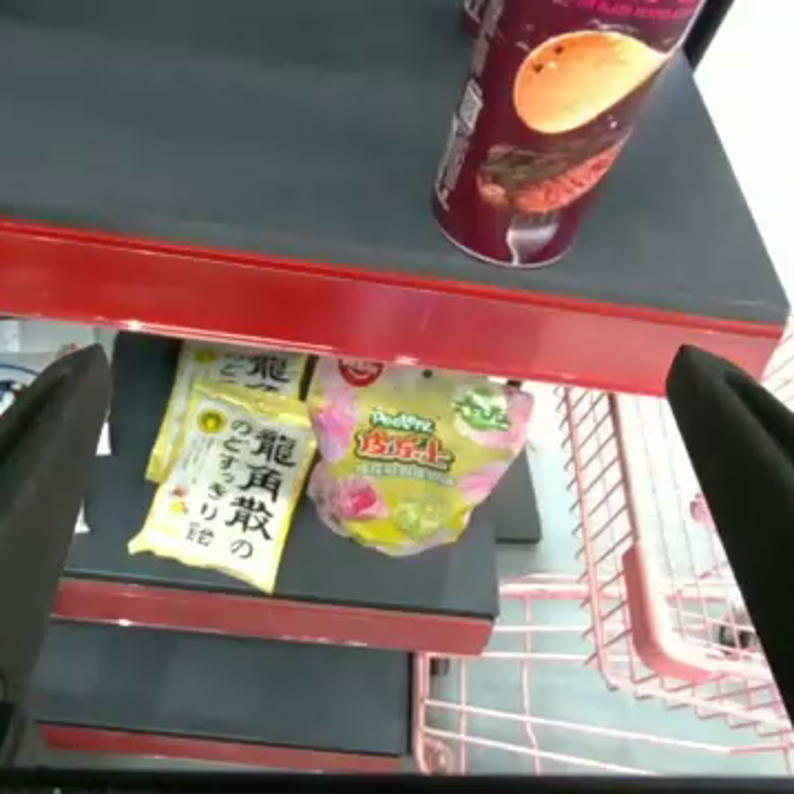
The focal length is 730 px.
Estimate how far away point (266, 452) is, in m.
0.694
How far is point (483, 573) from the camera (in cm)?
68.3
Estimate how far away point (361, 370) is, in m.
0.575
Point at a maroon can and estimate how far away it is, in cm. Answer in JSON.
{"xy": [569, 51], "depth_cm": 23.4}
